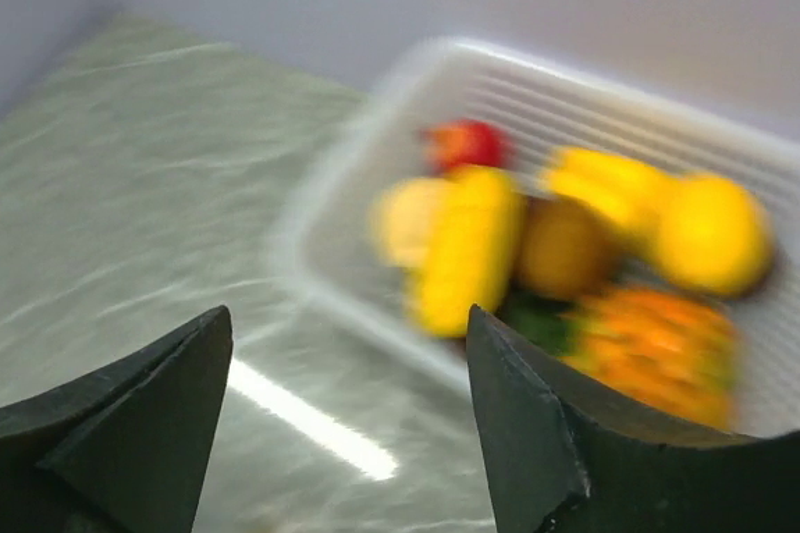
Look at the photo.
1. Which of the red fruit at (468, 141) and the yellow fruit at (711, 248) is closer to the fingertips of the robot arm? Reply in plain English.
the yellow fruit
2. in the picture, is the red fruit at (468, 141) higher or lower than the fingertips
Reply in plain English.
The red fruit at (468, 141) is higher in the picture.
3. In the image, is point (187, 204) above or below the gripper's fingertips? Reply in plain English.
Point (187, 204) appears above the gripper's fingertips in the image.
